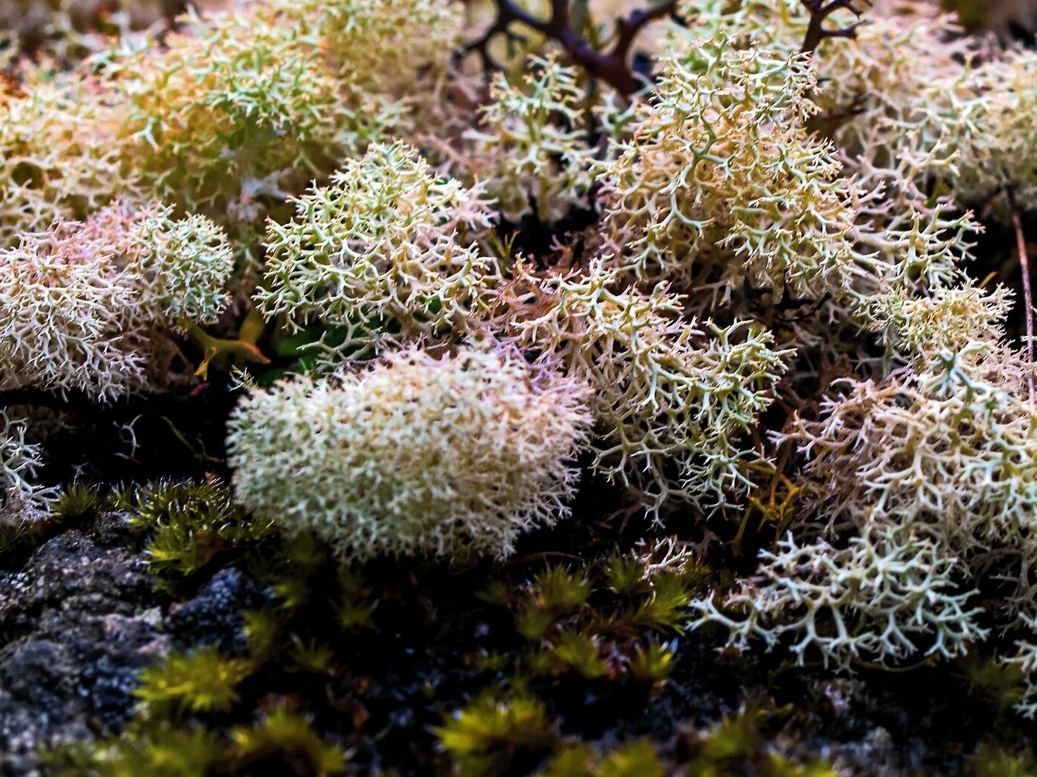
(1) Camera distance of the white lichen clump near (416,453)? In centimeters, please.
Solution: Roughly 18.3 centimeters
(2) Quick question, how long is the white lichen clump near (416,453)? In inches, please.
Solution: Roughly 1.4 inches
